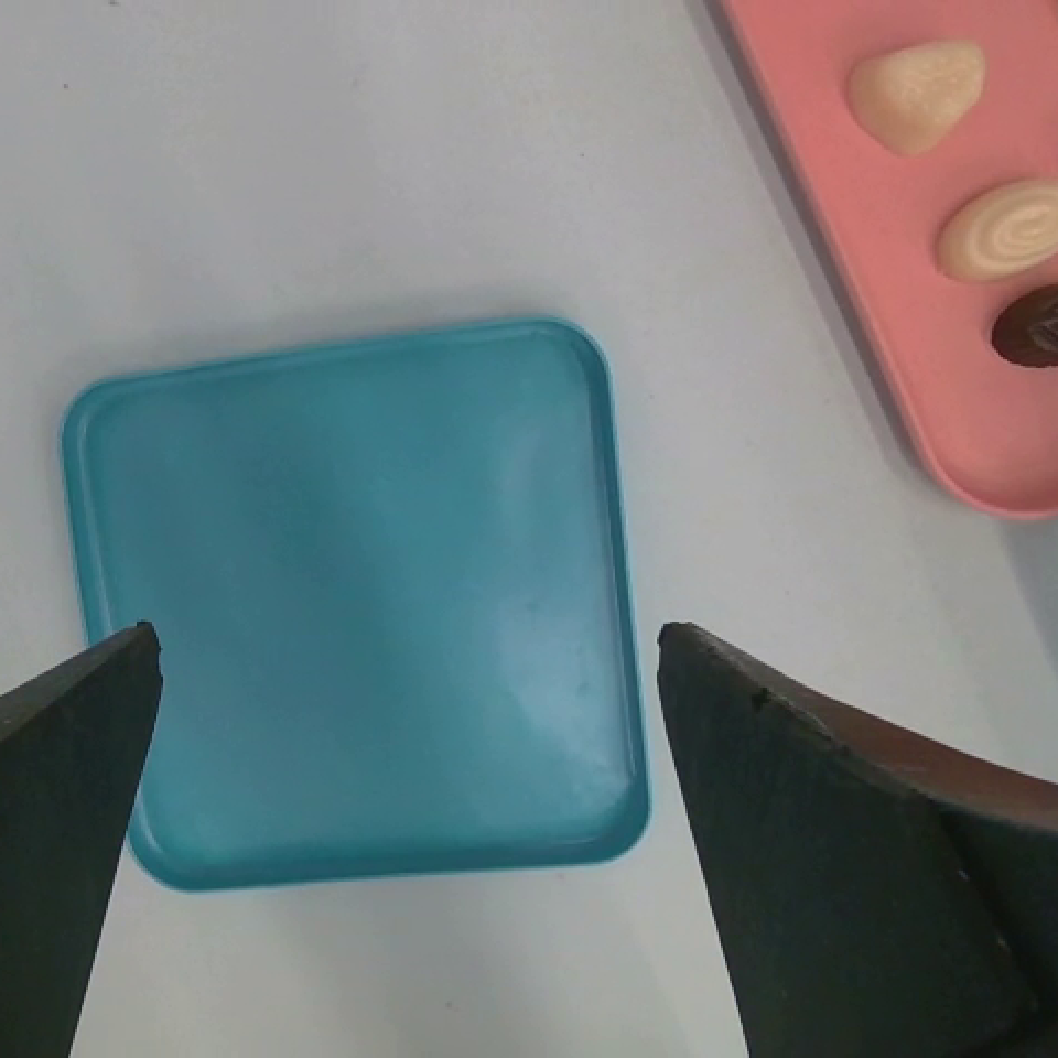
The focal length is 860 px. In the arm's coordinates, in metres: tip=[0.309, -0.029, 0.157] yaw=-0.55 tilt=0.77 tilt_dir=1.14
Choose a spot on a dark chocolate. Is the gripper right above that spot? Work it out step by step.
Dark chocolate: pixel (1056, 325)
Going straight down, the gripper lands at: (461, 538)
Error right in the picture ≈ 0.180 m
Error up in the picture ≈ 0.067 m
Picture right, in the arm's axes = (cos(yaw), sin(yaw)) = (cos(-0.55), sin(-0.55)) = (0.853, -0.523)
Picture up, in the arm's axes = (-sin(yaw), cos(yaw)) = (0.523, 0.853)
Move = error right * picture right + error up * picture up = 0.180 * (0.853, -0.523) + 0.067 * (0.523, 0.853) = (0.189, -0.037) m
Goal = tip + move = (0.309, -0.029) + (0.189, -0.037) = (0.498, -0.066) m
Length of the move = sqrt(0.189^2 + (-0.037)^2) = 0.193 m
Lined up (within 0.02 m)? 0.193 >= 0.02, so no
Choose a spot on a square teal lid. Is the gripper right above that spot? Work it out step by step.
Square teal lid: pixel (366, 534)
Going straight down, the gripper lands at: (461, 538)
Error right in the picture ≈ -0.032 m
Error up in the picture ≈ 0.001 m
Picture right, in the arm's axes = (cos(yaw), sin(yaw)) = (cos(-0.55), sin(-0.55)) = (0.853, -0.523)
Picture up, in the arm's axes = (-sin(yaw), cos(yaw)) = (0.523, 0.853)
Move = error right * picture right + error up * picture up = -0.032 * (0.853, -0.523) + 0.001 * (0.523, 0.853) = (-0.027, 0.018) m
Goal = tip + move = (0.309, -0.029) + (-0.027, 0.018) = (0.282, -0.011) m
Length of the move = sqrt((-0.027)^2 + 0.018^2) = 0.032 m
Lined up (within 0.02 m)? 0.032 >= 0.02, so no
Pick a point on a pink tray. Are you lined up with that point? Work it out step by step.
Pink tray: pixel (1017, 439)
Going straight down, the gripper lands at: (461, 538)
Error right in the picture ≈ 0.178 m
Error up in the picture ≈ 0.033 m
Picture right, in the arm's axes = (cos(yaw), sin(yaw)) = (cos(-0.55), sin(-0.55)) = (0.853, -0.523)
Picture up, in the arm's axes = (-sin(yaw), cos(yaw)) = (0.523, 0.853)
Move = error right * picture right + error up * picture up = 0.178 * (0.853, -0.523) + 0.033 * (0.523, 0.853) = (0.169, -0.065) m
Goal = tip + move = (0.309, -0.029) + (0.169, -0.065) = (0.478, -0.094) m
Length of the move = sqrt(0.169^2 + (-0.065)^2) = 0.181 m
Lined up (within 0.02 m)? 0.181 >= 0.02, so no
